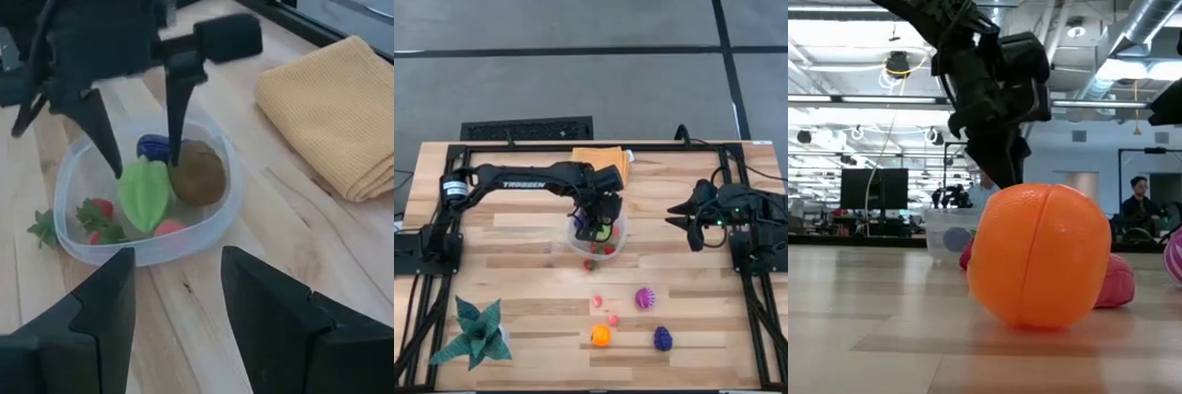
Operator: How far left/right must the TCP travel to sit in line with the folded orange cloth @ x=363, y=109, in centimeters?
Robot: That's 19.9cm right.
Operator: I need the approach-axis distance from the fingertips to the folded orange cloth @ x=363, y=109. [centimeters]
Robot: That'd be 25.5cm.
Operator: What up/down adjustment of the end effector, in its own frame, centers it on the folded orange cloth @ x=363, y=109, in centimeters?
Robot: Roughly 1.7cm up.
